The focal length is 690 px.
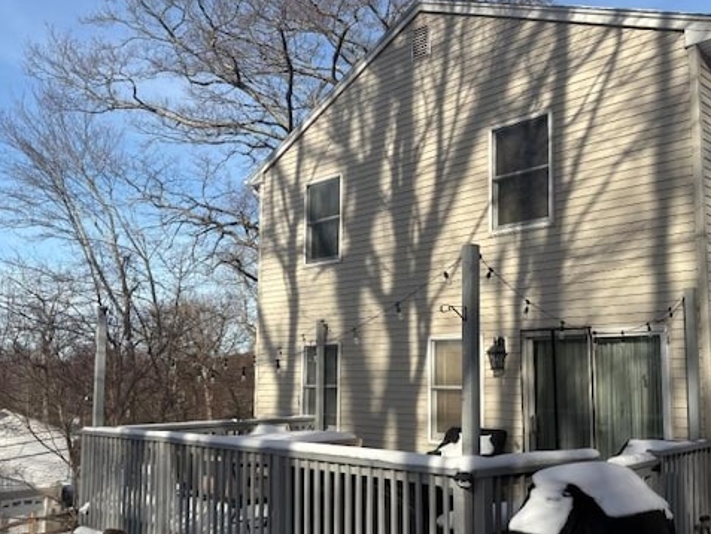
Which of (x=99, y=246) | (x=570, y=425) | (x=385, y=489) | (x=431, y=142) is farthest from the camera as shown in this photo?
(x=99, y=246)

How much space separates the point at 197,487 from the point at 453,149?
507 cm

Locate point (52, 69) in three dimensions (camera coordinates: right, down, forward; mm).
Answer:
(-8806, -5749, 21088)

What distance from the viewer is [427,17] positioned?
9478 mm

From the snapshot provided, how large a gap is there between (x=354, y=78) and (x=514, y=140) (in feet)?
10.4

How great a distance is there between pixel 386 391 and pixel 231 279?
53.2 feet

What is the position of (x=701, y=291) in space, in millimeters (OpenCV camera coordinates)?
(3224, 228, 6253)

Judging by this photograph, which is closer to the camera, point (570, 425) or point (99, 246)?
point (570, 425)

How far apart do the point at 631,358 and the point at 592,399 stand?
600 millimetres

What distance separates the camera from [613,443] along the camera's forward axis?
6.80 meters

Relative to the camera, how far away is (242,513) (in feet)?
18.7

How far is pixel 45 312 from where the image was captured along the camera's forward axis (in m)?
18.6

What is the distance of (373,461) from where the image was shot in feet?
15.0

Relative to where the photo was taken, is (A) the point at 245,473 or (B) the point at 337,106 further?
(B) the point at 337,106

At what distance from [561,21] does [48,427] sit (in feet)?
53.8

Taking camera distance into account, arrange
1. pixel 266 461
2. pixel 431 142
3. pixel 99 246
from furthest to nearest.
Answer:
pixel 99 246, pixel 431 142, pixel 266 461

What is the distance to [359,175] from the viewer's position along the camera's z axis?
10053 millimetres

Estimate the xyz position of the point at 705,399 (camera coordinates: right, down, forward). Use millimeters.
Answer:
(3239, 1219, 6163)

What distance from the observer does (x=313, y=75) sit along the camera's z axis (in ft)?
68.7

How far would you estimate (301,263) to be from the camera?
1085 cm

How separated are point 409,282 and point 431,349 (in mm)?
980

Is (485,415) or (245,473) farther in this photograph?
(485,415)

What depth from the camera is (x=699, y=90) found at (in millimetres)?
6554
